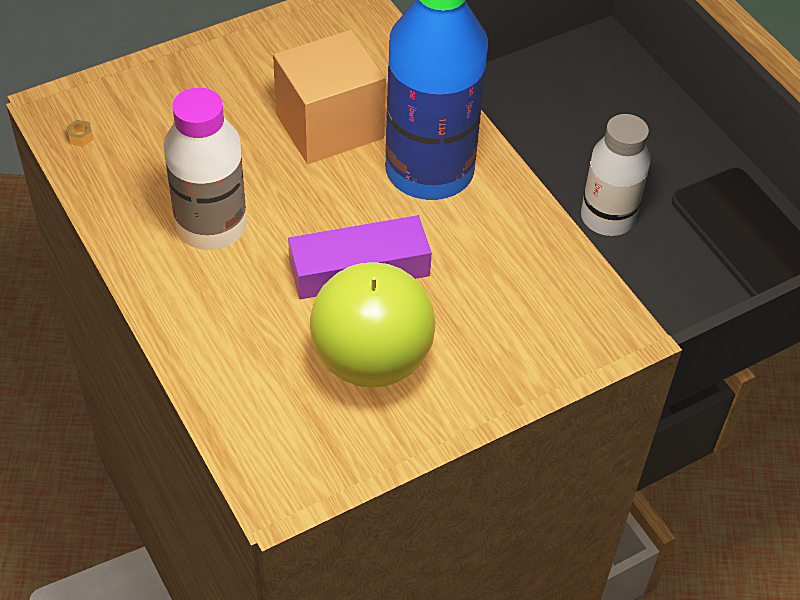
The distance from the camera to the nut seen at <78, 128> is 98.1 centimeters.
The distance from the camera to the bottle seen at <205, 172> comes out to 86.5 centimeters.
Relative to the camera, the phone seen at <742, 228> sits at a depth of 108.7 centimeters.
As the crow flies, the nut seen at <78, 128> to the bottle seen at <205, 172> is 16.1 centimeters.
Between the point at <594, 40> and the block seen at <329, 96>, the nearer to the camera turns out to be the block seen at <329, 96>.
